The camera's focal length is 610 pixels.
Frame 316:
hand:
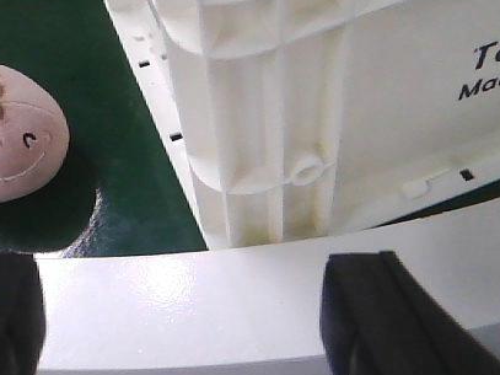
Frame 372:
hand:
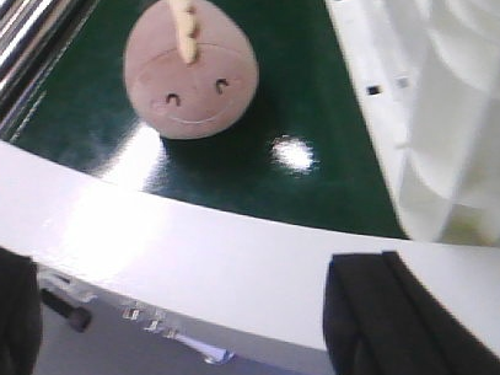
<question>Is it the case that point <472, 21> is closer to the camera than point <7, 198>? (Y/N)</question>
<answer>Y</answer>
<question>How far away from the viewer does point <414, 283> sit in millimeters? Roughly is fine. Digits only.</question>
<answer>103</answer>
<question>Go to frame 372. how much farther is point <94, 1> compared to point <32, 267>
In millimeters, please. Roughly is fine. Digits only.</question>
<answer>362</answer>
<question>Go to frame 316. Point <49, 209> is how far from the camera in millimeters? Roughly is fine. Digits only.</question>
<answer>387</answer>
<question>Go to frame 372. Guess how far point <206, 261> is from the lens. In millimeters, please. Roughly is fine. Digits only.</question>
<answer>325</answer>
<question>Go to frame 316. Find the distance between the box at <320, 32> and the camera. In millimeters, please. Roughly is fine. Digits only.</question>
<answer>228</answer>
